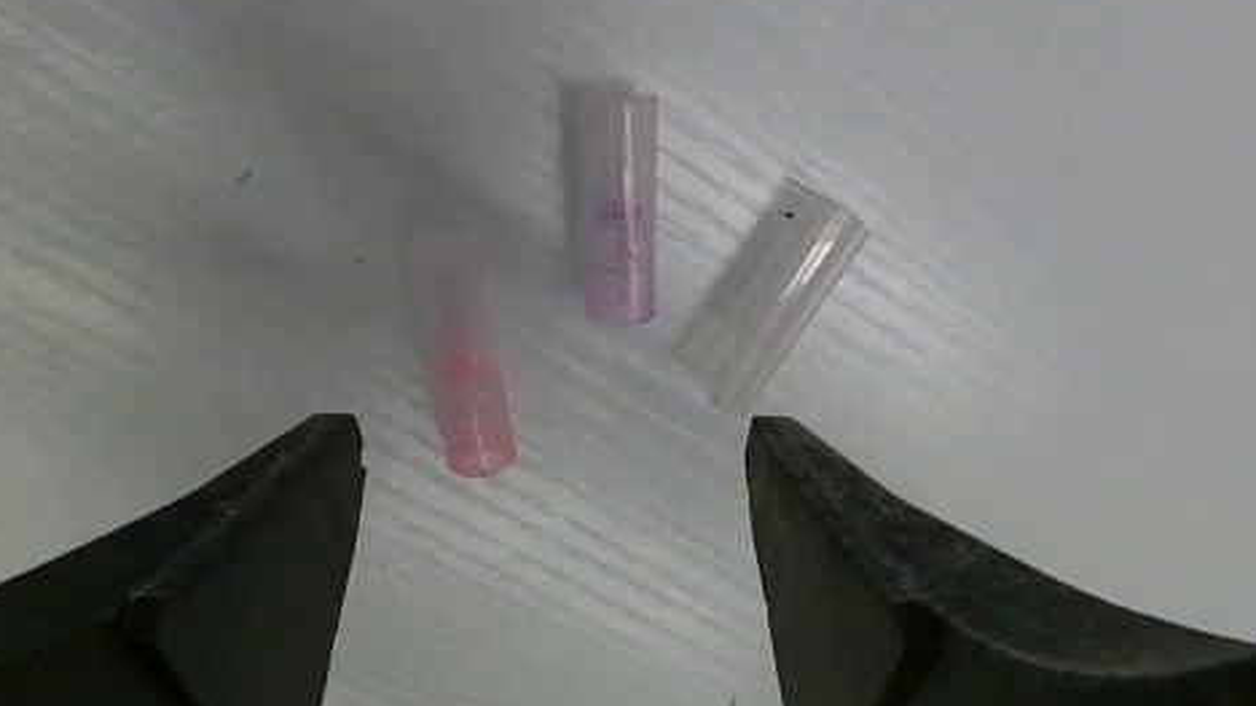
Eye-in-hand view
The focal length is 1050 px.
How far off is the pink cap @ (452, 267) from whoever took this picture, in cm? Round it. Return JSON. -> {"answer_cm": 18}
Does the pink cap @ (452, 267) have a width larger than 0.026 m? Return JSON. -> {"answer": false}
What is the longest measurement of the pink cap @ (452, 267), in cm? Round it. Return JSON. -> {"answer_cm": 4}
